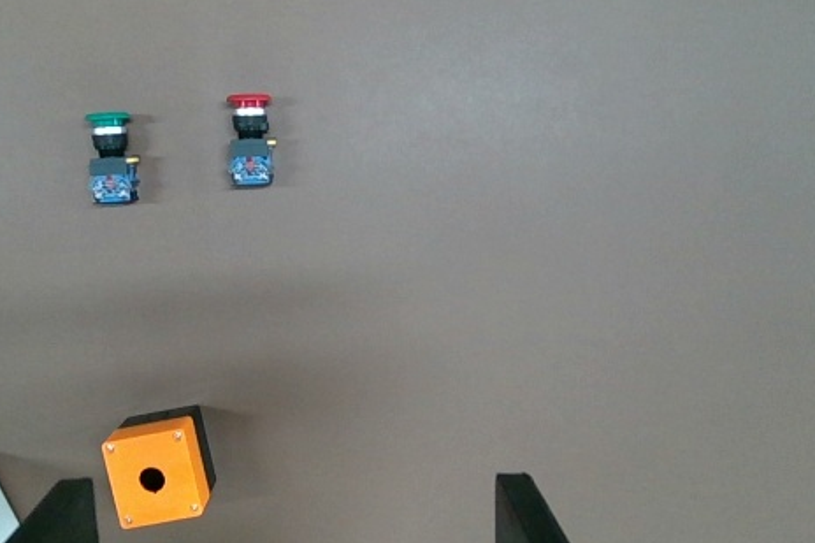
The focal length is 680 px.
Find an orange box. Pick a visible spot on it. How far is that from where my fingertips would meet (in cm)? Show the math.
Where the fingertips would meet: at (296, 487), depth ≈ 16.4 cm
Orange box: at (155, 457), depth ≈ 57.2 cm
Ahead = object depth - fingertip depth = 57.2 - 16.4 = 40.8 cm
Right of the fingertips ≈ -14.6 cm
Down from the fingertips ≈ 12.4 cm
Total distance = sqrt(ahead^2 + right^2 + down^2) = sqrt(40.8^2 + (-14.6)^2 + 12.4^2) = 45.1 cm
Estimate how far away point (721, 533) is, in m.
0.638
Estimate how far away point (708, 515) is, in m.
0.636
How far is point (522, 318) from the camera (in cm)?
62.0
